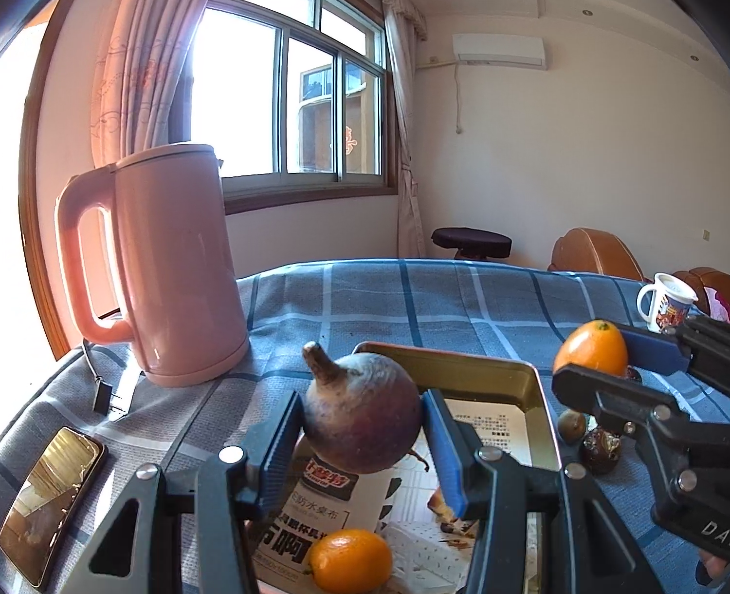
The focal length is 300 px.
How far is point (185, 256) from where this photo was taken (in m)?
0.237

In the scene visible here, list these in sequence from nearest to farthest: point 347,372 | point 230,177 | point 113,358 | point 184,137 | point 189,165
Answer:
point 347,372, point 189,165, point 113,358, point 184,137, point 230,177

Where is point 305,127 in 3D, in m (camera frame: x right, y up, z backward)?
(-0.325, 0.960, -1.462)

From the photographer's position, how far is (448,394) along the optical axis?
244 mm

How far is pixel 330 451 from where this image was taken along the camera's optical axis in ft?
0.312

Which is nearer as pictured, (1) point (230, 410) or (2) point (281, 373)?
(1) point (230, 410)

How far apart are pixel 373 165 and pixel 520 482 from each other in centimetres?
237.5

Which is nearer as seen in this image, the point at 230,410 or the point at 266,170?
the point at 230,410

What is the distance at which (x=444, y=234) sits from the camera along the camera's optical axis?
6.733 feet

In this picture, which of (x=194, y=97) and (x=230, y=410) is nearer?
(x=230, y=410)

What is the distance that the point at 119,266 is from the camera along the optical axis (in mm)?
202

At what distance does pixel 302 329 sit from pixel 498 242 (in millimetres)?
1877

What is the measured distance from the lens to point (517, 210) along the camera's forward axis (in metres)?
2.167

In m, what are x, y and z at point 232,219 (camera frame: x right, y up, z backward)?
(-0.521, 0.318, -1.076)

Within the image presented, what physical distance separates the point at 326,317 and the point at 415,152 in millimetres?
2477

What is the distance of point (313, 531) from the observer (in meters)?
0.126

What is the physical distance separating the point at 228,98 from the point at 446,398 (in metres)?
1.370

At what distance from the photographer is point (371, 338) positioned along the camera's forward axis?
0.332 meters

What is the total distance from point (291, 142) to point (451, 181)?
148.7 cm

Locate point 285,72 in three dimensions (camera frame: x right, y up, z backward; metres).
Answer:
(-0.387, 1.136, -1.142)

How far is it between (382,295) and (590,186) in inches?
96.07

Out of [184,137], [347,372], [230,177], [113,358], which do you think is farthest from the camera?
[230,177]

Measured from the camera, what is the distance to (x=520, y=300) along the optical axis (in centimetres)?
38.7
